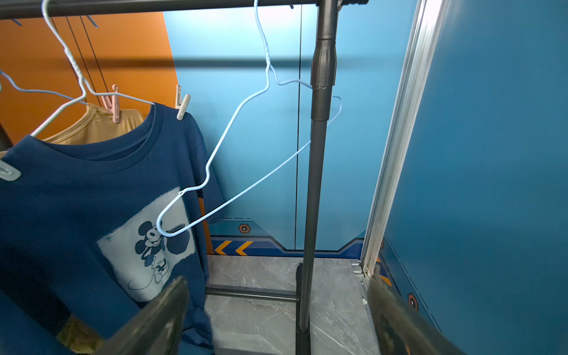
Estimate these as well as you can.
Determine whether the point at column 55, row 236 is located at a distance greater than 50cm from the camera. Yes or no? No
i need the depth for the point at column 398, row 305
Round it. 7cm
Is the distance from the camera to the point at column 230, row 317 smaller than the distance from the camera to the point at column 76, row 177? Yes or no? No
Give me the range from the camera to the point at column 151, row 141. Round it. 39cm
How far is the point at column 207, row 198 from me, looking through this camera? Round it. 56cm
